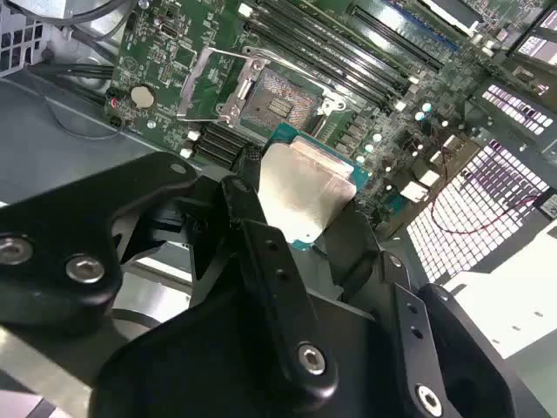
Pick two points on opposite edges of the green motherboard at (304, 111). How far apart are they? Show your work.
Actual size ≈ 32.9 cm
Edges: (107, 111), (464, 111)
Size in the image = 464 − 107 = 357 px
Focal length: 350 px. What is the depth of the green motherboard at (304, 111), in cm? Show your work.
Distance from the camera = focal length × actual size ÷ size in the image = 350 × 32.9 ÷ 357 = 32.3 cm
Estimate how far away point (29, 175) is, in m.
0.23
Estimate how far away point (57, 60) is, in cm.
31.1
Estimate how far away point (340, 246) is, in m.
0.14
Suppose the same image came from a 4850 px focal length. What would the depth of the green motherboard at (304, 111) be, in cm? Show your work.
Distance from the camera = focal length × actual size ÷ size in the image = 4850 × 32.9 ÷ 357 = 447.0 cm
